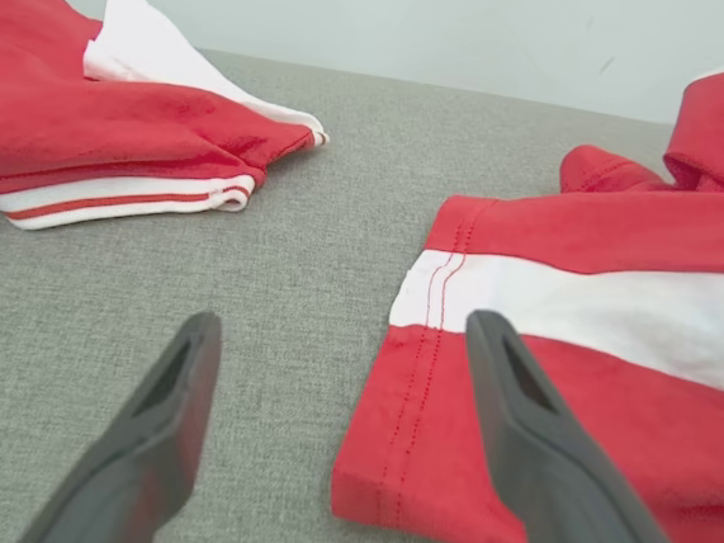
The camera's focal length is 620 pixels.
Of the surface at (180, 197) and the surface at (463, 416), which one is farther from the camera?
surface at (180, 197)
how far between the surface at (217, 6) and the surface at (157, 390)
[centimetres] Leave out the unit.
54.7
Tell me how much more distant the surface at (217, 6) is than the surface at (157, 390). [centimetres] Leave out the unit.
47.1
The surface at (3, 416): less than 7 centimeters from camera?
no
